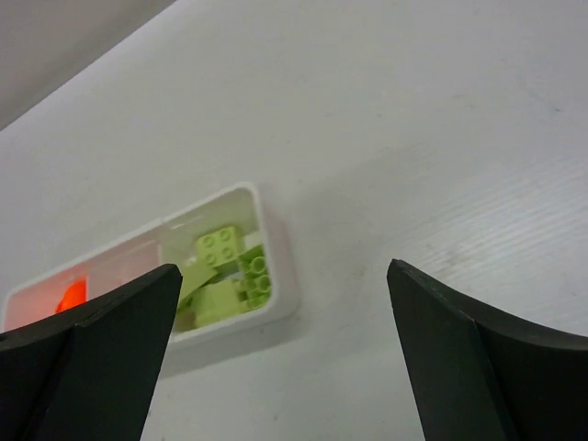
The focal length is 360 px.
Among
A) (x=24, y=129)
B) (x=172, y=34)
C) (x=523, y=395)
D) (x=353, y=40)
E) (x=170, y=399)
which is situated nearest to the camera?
(x=523, y=395)

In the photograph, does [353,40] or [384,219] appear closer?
[384,219]

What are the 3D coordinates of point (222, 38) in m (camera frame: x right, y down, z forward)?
(-0.086, -0.217, 0.423)

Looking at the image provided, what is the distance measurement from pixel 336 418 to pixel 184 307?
137 mm

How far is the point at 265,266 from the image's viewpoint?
280 mm

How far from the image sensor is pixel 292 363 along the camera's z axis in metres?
0.274

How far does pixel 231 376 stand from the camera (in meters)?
0.291

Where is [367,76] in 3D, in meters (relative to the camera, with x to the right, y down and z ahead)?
(0.064, -0.131, 0.323)

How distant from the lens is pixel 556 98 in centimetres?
25.2

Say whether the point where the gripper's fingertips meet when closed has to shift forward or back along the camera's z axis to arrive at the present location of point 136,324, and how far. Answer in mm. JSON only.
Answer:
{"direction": "back", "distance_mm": 40}

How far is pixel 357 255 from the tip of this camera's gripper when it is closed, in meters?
0.139

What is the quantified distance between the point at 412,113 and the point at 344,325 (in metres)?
0.177

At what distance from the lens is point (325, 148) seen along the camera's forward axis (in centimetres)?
31.9

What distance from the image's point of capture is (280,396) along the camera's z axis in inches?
10.63

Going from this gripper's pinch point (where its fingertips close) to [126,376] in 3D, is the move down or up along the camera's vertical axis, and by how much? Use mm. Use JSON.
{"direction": "down", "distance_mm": 24}

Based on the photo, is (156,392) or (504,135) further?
(156,392)

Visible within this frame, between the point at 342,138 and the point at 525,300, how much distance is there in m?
0.184

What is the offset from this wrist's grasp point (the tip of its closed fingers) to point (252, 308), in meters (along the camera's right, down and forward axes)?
(-0.027, 0.044, 0.123)

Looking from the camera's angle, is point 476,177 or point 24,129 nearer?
point 476,177

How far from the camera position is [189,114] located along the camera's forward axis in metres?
0.407

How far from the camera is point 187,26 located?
0.460 metres

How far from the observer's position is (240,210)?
0.288 meters

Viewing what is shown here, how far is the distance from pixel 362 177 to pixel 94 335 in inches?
9.51

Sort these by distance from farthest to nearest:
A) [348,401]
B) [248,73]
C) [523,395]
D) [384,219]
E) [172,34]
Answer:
[172,34]
[248,73]
[384,219]
[348,401]
[523,395]

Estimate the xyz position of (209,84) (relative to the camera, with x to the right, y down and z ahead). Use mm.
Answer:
(-97, -156, 408)

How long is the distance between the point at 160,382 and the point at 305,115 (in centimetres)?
27.4

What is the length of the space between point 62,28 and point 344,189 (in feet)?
1.549
